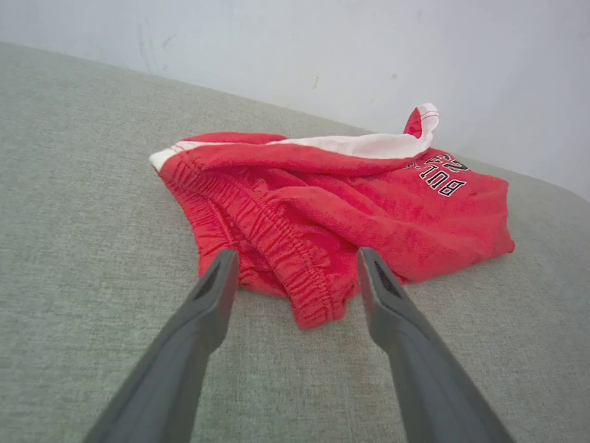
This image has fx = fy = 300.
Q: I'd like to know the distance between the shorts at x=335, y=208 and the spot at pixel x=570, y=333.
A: approximately 21.6 cm
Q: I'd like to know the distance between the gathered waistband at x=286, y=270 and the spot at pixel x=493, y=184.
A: approximately 23.5 cm
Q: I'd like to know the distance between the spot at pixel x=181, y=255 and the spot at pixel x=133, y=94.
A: approximately 18.8 cm
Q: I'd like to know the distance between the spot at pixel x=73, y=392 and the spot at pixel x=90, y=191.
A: approximately 10.8 cm
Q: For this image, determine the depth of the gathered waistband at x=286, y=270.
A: approximately 14.6 cm
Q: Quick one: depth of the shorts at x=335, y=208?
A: approximately 16.1 cm
